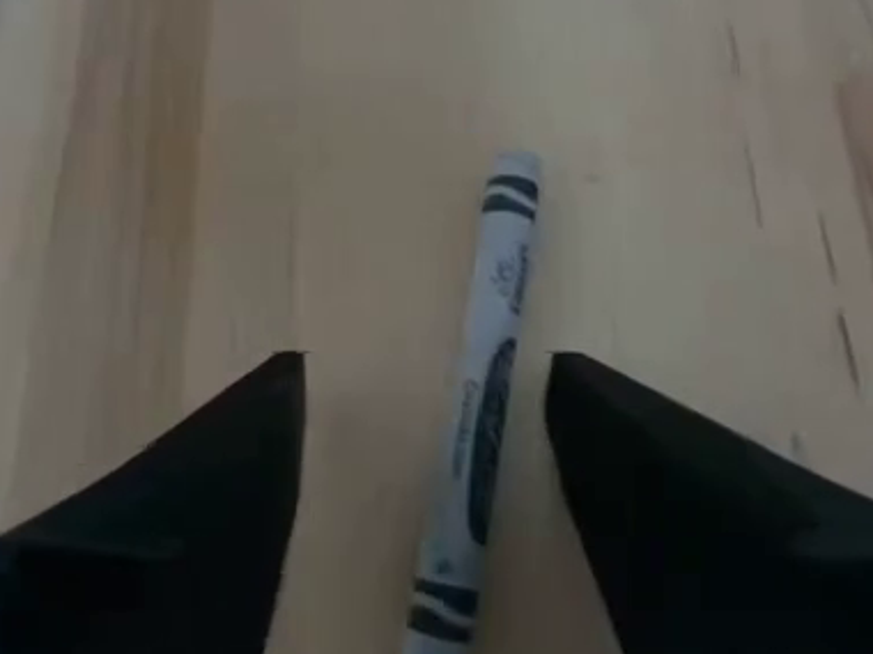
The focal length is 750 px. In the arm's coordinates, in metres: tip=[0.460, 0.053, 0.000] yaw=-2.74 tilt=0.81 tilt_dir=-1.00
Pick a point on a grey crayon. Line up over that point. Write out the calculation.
Grey crayon: pixel (474, 391)
Where the gripper would land: (443, 389)
Offset right in the picture ~ 0.005 m
Offset up in the picture ~ -0.001 m
Picture right, in the arm's axes = (cos(yaw), sin(yaw)) = (cos(-2.74), sin(-2.74)) = (-0.920, -0.391)
Picture up, in the arm's axes = (-sin(yaw), cos(yaw)) = (0.391, -0.920)
Move = offset right * picture right + offset up * picture up = 0.005 * (-0.920, -0.391) + (-0.001) * (0.391, -0.920) = (-0.005, -0.001) m
New position = tip + move = (0.460, 0.053) + (-0.005, -0.001) = (0.455, 0.052) m
Distance to move = sqrt((-0.005)**2 + (-0.001)**2) = 0.005 m
Lined up to begin with (within 0.02 m)? 0.005 < 0.02, so yes
